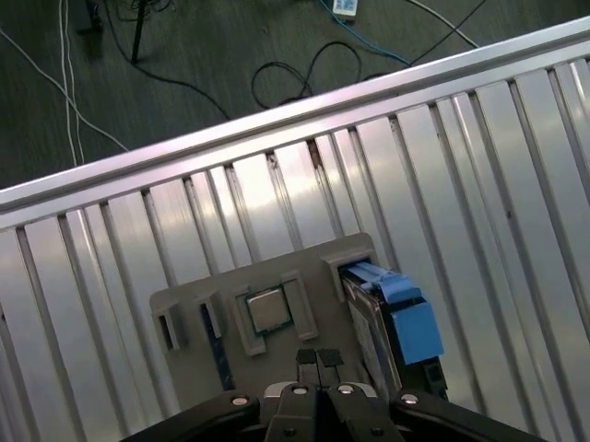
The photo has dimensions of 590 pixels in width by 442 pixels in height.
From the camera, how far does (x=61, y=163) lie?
1.180 meters

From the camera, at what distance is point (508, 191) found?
344 mm

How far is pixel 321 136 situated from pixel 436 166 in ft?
0.366

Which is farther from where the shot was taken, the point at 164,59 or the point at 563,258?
the point at 164,59

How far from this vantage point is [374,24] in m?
1.198

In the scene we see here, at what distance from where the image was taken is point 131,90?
118.2 cm

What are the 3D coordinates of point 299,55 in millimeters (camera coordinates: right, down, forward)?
(21, -554, 1191)

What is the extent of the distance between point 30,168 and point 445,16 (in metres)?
1.460

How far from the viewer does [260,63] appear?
1188 mm

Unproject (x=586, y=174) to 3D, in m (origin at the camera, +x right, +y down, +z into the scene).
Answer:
(0.280, -0.048, 0.344)

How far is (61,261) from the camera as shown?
0.334 meters

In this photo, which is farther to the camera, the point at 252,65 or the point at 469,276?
the point at 252,65

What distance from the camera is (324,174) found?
13.61 inches

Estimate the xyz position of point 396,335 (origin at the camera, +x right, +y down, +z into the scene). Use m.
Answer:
(0.051, 0.054, 0.177)

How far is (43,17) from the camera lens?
46.48 inches

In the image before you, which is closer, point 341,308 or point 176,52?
point 341,308

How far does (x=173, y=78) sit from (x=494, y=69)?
107.2 centimetres

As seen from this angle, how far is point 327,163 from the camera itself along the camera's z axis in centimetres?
34.0

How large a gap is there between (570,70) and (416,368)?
1.122 feet

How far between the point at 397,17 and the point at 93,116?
105.1 cm

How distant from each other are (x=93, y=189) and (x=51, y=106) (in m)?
1.100
